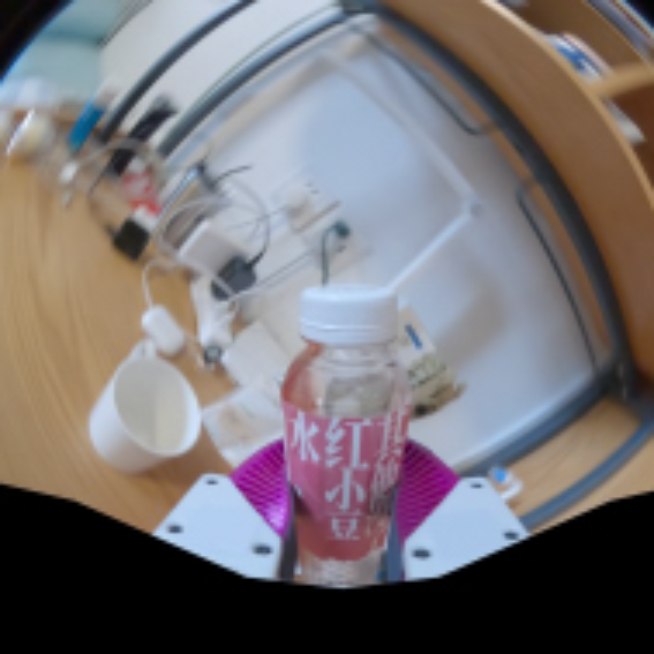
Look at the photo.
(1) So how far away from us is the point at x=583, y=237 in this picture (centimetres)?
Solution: Approximately 25.5 centimeters.
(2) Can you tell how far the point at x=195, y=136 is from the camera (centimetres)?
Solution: I'd estimate 46.9 centimeters.
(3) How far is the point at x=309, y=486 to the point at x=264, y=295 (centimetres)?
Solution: Looks like 42.1 centimeters.
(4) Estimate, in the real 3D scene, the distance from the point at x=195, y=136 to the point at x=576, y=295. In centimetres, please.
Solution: ~75.9 centimeters
